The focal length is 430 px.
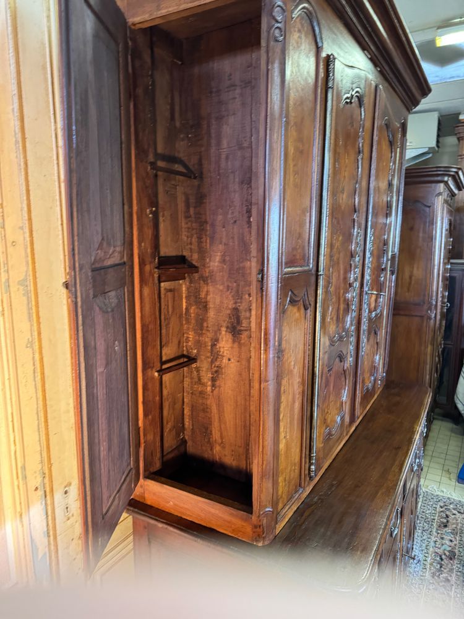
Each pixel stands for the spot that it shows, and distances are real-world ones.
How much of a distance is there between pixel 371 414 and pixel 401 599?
75 centimetres

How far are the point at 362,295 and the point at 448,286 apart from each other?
241 cm

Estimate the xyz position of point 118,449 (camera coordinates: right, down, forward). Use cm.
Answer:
(-29, 36, 110)

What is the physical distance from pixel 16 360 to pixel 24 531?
0.40 meters

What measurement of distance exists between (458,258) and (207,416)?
3.48 meters

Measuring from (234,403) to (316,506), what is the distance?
403 millimetres

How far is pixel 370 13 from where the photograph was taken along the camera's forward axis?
1301 mm

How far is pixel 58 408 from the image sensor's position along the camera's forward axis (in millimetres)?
1047

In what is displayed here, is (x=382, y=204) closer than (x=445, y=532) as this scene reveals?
Yes

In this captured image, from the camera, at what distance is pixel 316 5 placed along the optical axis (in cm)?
108

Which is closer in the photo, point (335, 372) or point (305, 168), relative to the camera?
point (305, 168)

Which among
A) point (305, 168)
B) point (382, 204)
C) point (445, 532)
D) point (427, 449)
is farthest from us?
point (427, 449)

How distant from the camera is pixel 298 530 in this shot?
3.95 ft

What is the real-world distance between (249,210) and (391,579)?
1395mm

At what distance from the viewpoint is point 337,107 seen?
125cm

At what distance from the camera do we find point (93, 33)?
0.88 m

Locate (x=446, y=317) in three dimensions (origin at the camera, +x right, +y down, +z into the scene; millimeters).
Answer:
(1901, 69, 3771)

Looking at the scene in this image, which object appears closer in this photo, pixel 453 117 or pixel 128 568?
pixel 128 568

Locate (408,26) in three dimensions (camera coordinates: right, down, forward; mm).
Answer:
(1019, -1635, 2461)

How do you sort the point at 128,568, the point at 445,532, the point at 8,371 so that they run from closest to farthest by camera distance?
1. the point at 8,371
2. the point at 128,568
3. the point at 445,532

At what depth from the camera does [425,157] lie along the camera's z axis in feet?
13.3

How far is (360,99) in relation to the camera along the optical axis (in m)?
1.43

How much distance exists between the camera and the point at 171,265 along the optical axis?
1.34 meters
